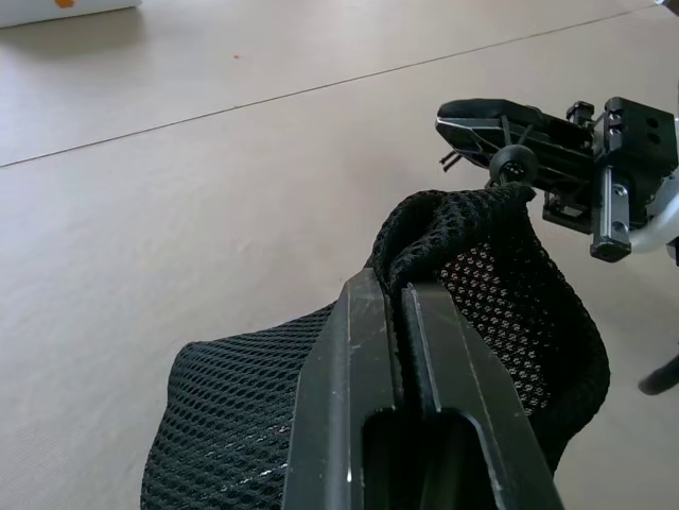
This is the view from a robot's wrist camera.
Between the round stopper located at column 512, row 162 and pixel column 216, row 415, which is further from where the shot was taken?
Probably the round stopper located at column 512, row 162.
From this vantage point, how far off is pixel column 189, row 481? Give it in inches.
4.1in from the camera.
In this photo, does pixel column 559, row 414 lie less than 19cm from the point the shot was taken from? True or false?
true
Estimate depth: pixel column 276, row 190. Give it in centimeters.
Maybe 23.1cm.
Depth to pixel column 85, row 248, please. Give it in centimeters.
That's 18.6cm.
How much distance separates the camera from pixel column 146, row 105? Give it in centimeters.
Depth: 23.7cm.
